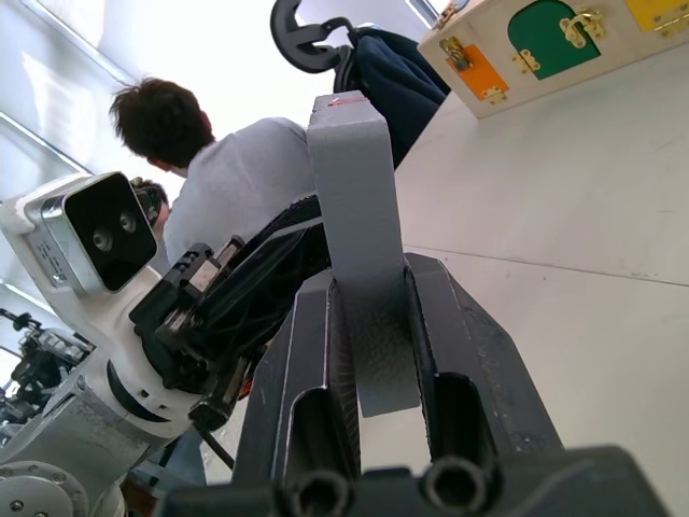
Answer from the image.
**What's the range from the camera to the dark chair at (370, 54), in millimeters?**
894 mm.

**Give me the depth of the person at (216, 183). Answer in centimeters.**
98.4 cm.

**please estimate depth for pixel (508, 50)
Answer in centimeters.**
46.8 cm.

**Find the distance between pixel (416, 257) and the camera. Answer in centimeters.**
9.4 cm.

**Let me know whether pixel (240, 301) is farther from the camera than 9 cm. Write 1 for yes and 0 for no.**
1

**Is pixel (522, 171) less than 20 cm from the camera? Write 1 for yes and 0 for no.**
0

